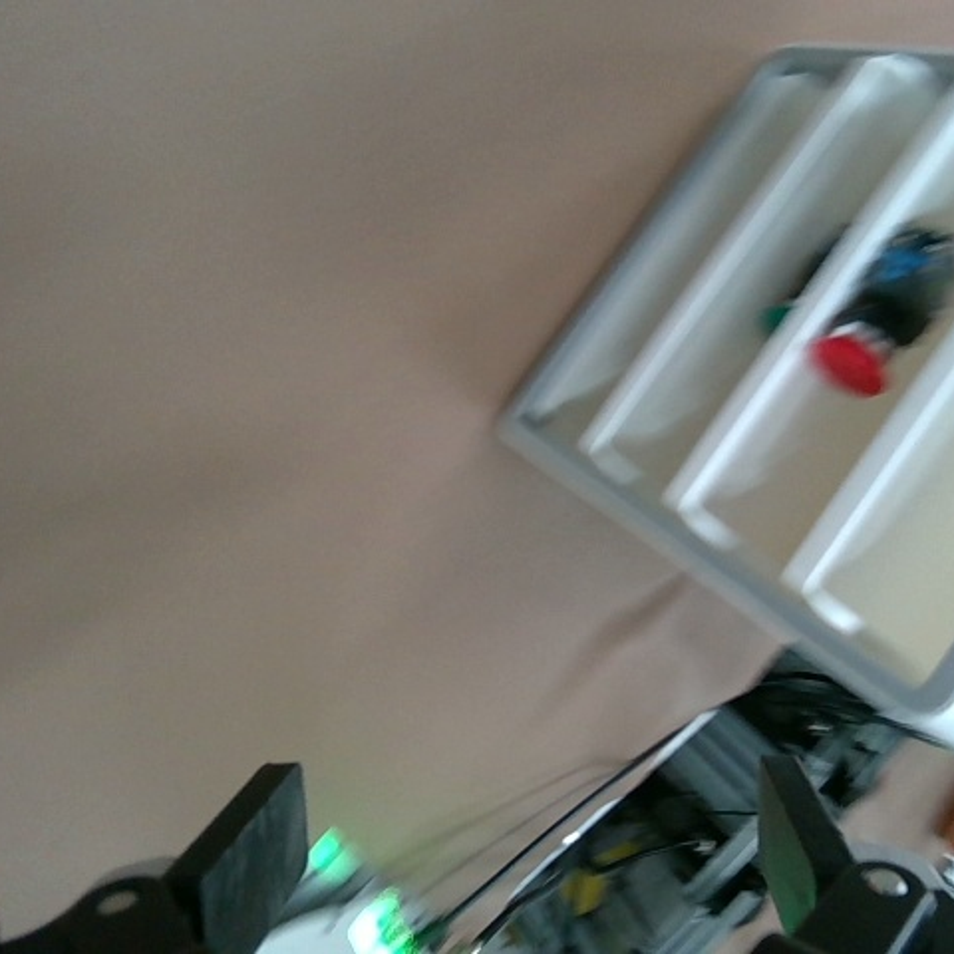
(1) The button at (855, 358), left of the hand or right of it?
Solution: right
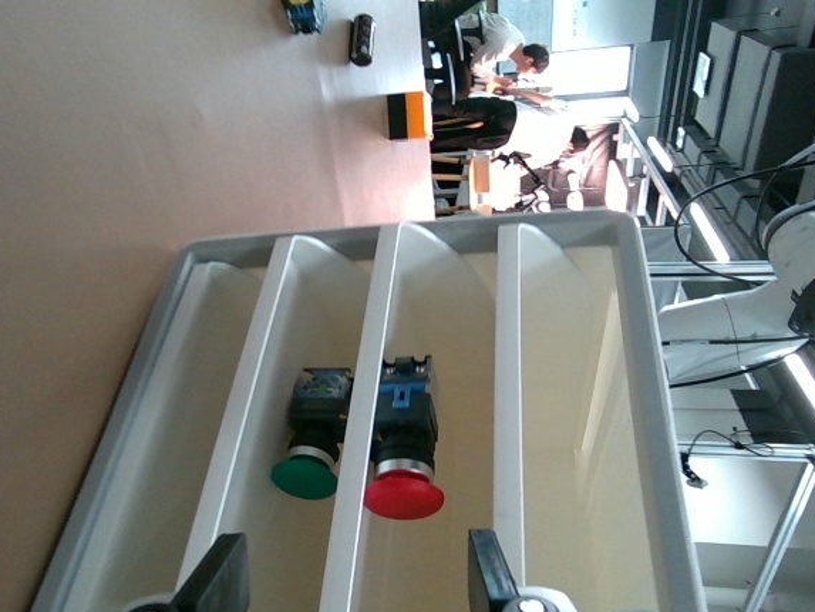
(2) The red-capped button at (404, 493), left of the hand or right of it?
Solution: right
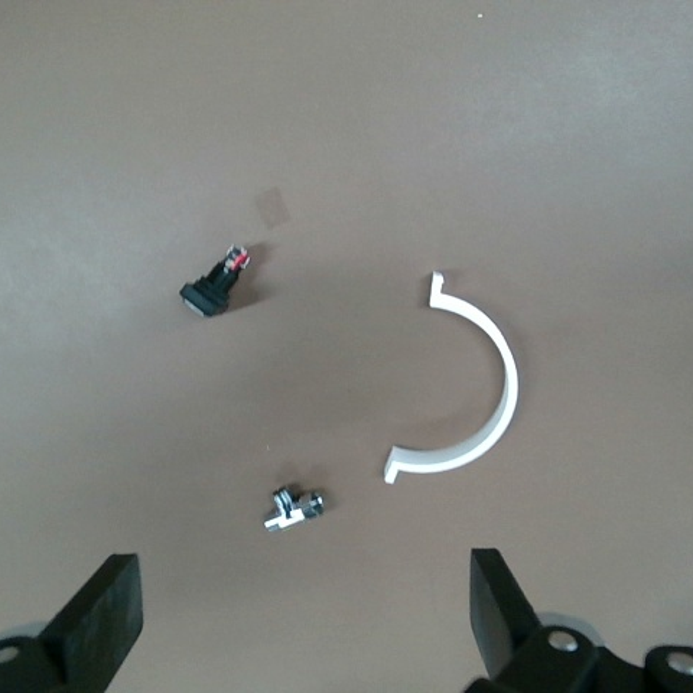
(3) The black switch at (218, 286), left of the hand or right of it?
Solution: left
